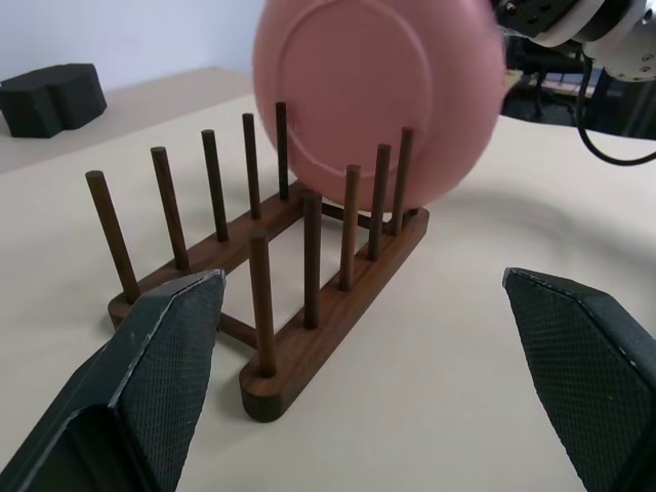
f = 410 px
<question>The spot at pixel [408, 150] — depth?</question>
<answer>Approx. 0.266 meters.</answer>
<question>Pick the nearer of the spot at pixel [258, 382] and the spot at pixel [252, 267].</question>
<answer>The spot at pixel [252, 267].</answer>
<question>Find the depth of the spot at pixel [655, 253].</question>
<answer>Approx. 0.309 meters.</answer>
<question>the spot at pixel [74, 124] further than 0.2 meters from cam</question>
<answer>Yes.</answer>
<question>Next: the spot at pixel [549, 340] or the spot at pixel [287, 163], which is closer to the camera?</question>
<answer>The spot at pixel [549, 340].</answer>
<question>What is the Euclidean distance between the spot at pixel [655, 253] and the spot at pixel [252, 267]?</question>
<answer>Approx. 0.321 meters.</answer>
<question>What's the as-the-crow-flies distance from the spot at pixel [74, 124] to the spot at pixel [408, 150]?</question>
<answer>Approx. 0.449 meters.</answer>
